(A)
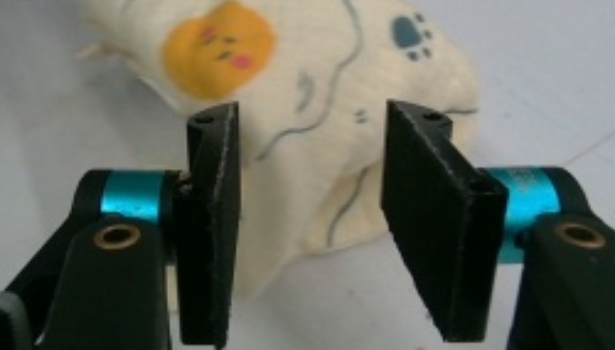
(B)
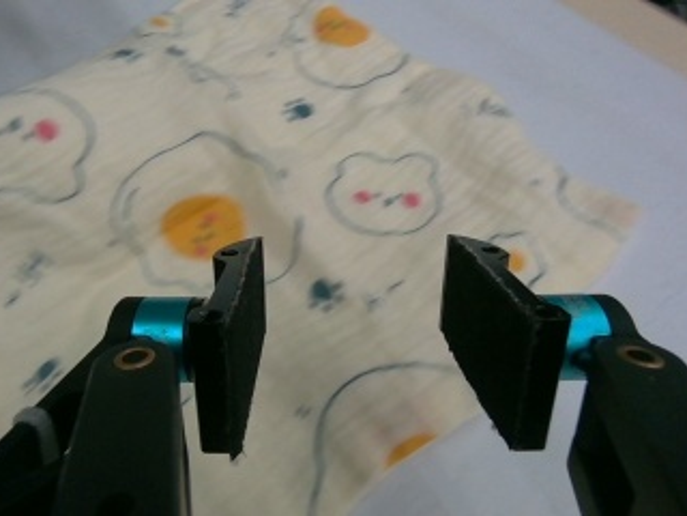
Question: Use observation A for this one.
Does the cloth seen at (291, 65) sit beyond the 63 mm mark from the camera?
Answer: yes

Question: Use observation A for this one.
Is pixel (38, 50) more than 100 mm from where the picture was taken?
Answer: yes

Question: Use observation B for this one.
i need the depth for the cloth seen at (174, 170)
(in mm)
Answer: 227 mm

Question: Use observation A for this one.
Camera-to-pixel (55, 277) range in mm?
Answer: 68 mm

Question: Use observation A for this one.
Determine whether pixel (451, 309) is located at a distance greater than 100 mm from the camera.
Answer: no

